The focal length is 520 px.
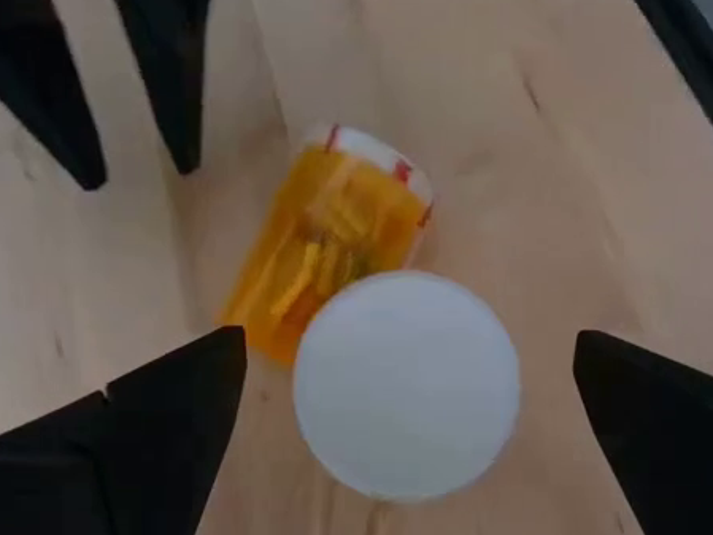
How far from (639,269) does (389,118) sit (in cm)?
10.7

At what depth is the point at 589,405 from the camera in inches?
3.93

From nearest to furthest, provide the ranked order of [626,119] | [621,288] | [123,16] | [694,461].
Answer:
1. [694,461]
2. [123,16]
3. [621,288]
4. [626,119]

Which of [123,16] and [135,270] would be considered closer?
[123,16]

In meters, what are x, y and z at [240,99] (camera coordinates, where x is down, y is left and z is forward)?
(-0.070, 0.048, 0.214)

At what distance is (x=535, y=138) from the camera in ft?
0.633

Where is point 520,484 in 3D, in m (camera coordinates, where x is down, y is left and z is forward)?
(0.067, -0.050, 0.156)

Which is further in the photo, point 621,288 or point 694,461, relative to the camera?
point 621,288

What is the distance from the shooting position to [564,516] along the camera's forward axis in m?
0.152

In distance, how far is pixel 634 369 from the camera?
0.085 meters

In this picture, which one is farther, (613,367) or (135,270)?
(135,270)

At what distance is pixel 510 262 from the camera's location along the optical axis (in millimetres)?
179

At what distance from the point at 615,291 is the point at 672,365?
0.309 feet

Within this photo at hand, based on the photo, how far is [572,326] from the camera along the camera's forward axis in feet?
0.555

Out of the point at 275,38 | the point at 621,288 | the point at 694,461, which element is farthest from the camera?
the point at 275,38

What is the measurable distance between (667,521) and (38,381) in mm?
192

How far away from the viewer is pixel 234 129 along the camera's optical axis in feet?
0.686

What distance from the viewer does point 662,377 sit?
0.079 metres

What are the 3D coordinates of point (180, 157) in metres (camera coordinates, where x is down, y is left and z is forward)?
(-0.035, 0.056, 0.164)

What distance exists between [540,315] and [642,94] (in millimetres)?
99

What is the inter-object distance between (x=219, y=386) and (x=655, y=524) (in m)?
0.077

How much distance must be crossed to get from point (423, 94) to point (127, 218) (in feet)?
0.412

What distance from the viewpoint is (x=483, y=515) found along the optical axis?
154 mm
